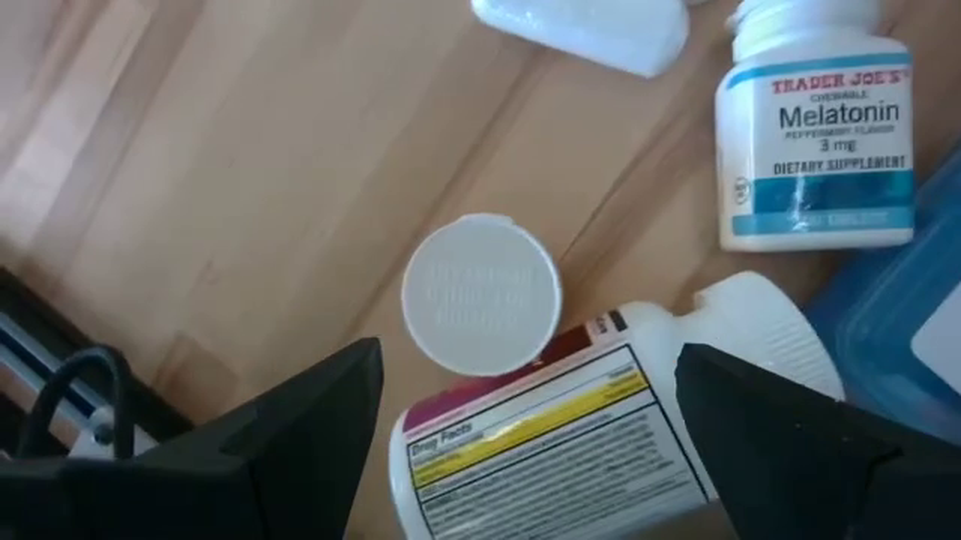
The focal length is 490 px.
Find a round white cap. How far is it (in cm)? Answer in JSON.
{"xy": [481, 293], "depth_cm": 13.7}
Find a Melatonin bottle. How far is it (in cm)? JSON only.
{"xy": [820, 143], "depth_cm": 14.3}
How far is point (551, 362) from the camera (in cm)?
14.9
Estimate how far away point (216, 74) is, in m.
0.218
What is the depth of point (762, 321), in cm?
14.4
